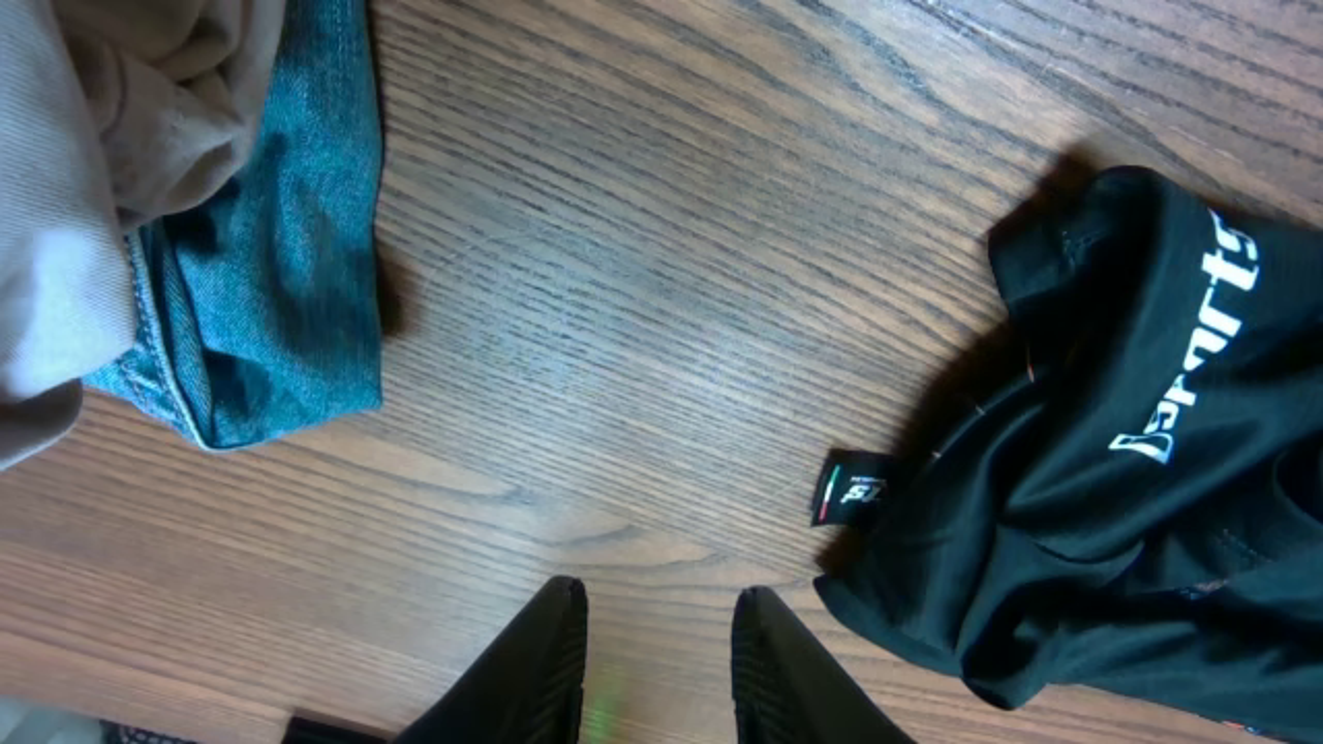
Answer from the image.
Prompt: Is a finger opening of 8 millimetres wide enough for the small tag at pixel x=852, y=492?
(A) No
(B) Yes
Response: (A)

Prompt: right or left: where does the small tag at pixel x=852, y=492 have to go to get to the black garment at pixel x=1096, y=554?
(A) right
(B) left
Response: (A)

